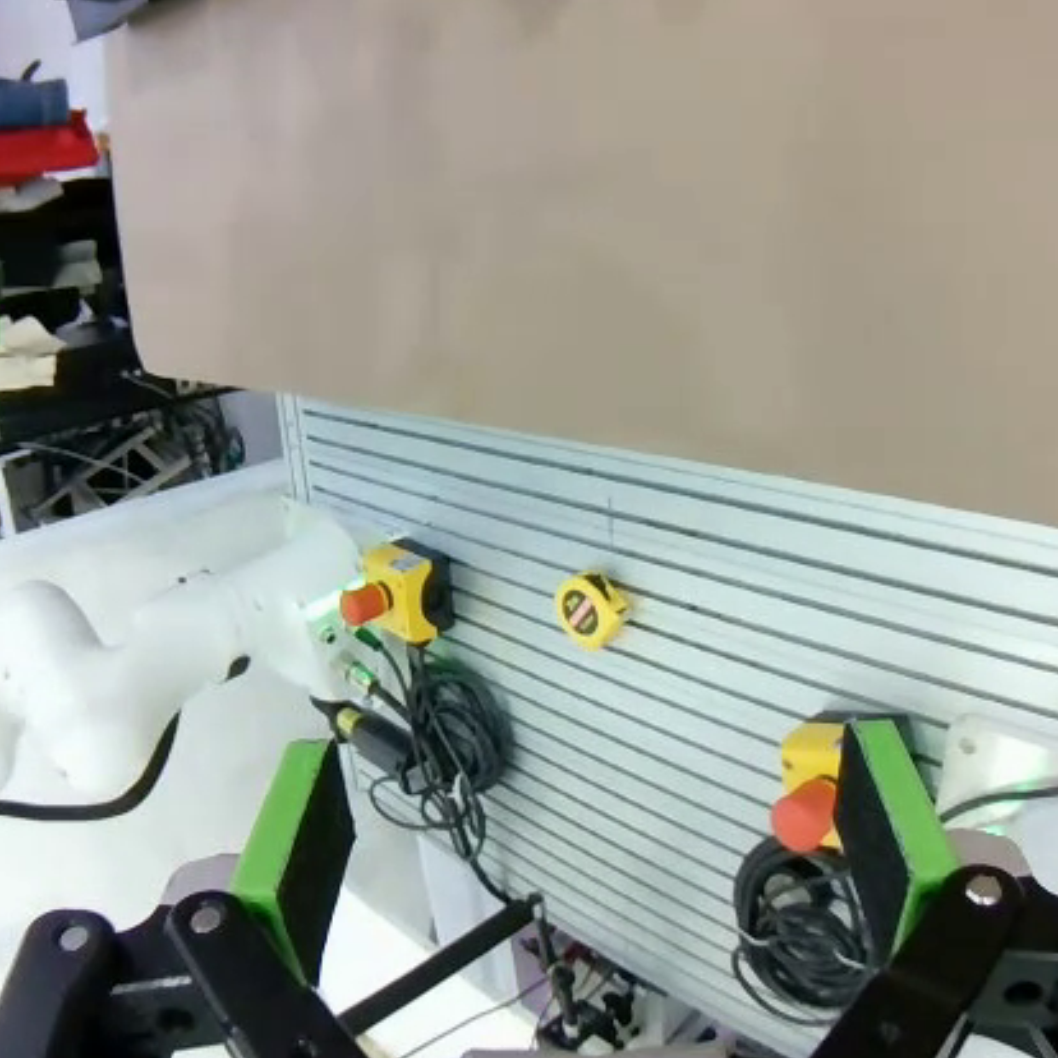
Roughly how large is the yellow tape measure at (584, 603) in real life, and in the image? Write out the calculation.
Actual span ~ 5.9 cm
Edges: (564, 583), (614, 633)
Apparent span = sqrt((614 - 564)**2 + (633 - 583)**2) = 71 px
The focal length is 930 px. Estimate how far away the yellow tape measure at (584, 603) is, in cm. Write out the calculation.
Depth = focal length * actual span / apparent span = 930 * 5.9 / 71 = 77.3 cm
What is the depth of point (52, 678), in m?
0.74
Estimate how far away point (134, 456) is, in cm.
345.1
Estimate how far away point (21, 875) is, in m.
1.16
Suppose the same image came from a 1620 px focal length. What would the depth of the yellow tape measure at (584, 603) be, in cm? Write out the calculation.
Depth = focal length * actual span / apparent span = 1620 * 5.9 / 71 = 134.6 cm
